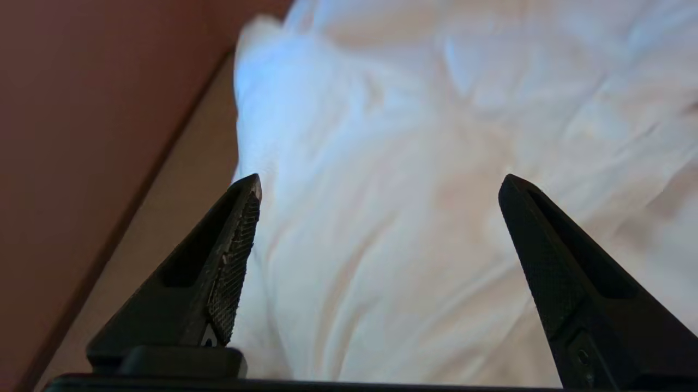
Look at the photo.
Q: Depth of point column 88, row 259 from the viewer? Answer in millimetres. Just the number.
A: 1112
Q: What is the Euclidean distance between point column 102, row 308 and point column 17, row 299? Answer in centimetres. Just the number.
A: 19.5
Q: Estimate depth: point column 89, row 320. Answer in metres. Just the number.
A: 1.024
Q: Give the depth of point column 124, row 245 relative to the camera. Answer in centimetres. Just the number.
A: 118.0
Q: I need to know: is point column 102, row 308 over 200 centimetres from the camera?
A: No.
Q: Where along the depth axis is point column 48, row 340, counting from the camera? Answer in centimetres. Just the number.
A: 97.3
